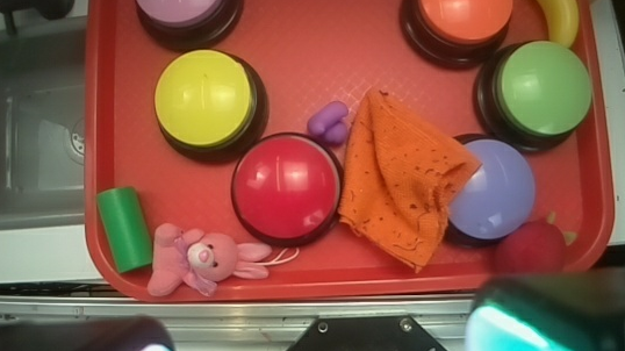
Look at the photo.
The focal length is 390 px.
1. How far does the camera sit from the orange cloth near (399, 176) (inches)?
Roughly 10.1in
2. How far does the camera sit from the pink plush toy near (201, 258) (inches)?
Roughly 10.5in
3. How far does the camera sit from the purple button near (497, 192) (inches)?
Roughly 10.3in
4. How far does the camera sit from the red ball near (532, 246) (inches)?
Roughly 9.8in
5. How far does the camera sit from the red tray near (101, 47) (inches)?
Roughly 11.6in
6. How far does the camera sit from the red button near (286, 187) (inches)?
Roughly 10.4in
